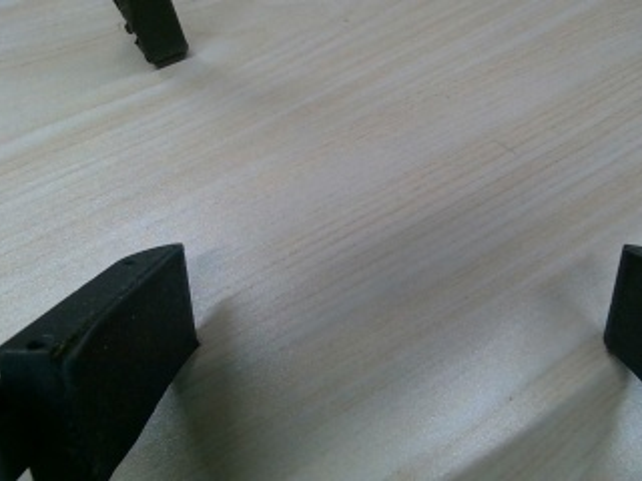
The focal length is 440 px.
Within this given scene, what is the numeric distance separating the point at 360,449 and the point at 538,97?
0.110 metres

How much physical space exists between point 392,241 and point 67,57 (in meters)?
0.121

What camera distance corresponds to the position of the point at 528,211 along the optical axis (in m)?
0.109

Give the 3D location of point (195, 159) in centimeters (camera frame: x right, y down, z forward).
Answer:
(-3.4, -2.3, 12.4)

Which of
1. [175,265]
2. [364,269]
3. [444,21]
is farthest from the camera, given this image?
[444,21]

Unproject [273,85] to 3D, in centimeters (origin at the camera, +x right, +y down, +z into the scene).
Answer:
(-1.4, -4.7, 13.5)

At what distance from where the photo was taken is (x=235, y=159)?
4.86 inches

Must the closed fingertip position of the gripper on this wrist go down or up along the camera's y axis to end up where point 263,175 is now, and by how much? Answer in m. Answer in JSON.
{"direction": "up", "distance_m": 0.025}

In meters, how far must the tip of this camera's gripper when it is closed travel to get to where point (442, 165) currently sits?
0.032

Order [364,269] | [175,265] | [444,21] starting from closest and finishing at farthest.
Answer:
[175,265], [364,269], [444,21]

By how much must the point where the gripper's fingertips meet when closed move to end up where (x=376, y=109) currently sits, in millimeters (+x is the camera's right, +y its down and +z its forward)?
(-4, -46, 15)

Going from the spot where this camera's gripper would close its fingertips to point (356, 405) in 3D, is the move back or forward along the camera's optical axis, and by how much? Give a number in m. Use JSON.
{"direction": "back", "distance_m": 0.019}

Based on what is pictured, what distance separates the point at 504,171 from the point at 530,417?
6.3cm

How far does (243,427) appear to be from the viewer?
3.67 inches

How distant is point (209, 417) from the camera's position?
3.73 inches

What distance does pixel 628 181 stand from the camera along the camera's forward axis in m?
0.111

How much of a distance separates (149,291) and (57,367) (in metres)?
0.019

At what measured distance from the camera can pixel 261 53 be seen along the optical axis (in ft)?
0.462

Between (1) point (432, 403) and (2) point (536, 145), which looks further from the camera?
(2) point (536, 145)

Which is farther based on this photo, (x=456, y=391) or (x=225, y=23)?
(x=225, y=23)

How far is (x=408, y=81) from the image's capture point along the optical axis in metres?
0.131

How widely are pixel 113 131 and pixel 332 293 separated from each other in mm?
81

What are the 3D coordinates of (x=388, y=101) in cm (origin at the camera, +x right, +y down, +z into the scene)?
(2.0, -4.2, 12.9)

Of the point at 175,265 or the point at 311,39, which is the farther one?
the point at 311,39

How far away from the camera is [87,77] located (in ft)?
0.464

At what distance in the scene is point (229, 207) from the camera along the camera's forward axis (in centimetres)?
11.7
